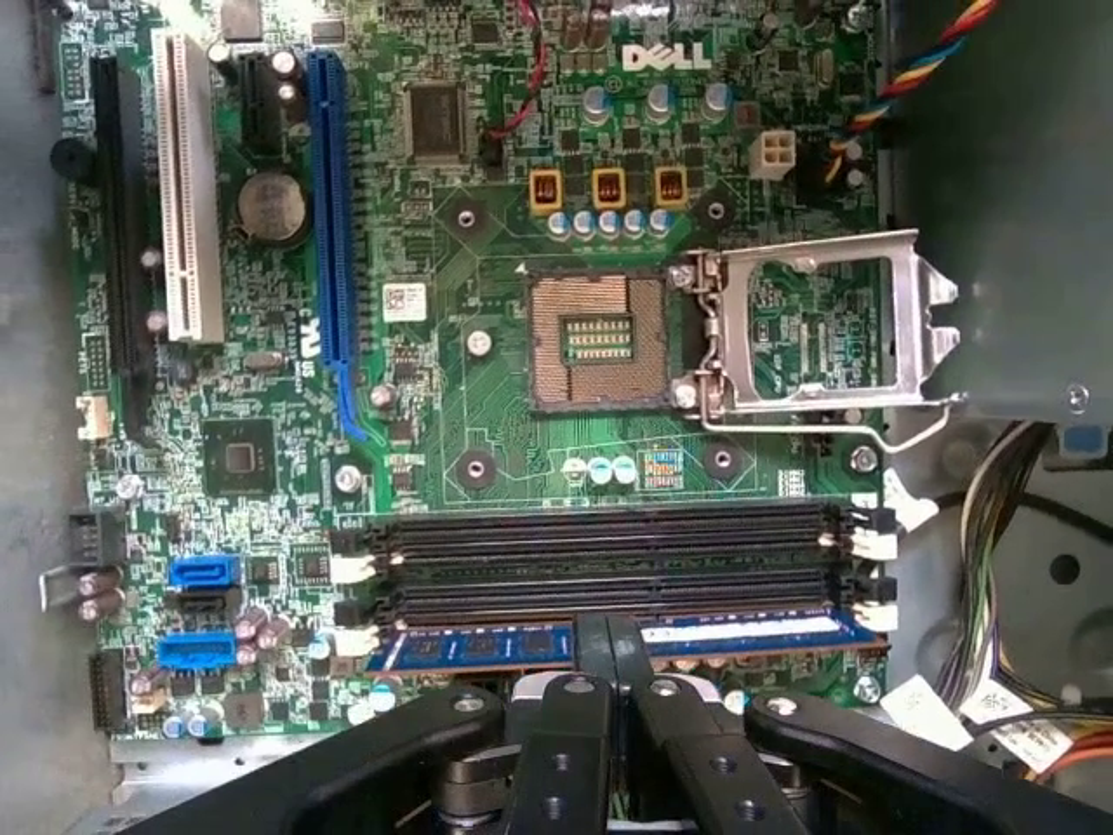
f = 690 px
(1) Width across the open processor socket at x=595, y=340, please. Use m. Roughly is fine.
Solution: 0.04 m, roughly.
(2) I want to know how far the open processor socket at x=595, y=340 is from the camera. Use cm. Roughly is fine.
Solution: Estimated at 21 cm.
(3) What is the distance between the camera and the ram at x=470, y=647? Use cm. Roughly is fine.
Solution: 19 cm.
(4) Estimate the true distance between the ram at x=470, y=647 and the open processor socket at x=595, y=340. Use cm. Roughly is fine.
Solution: They're about 10 cm apart.
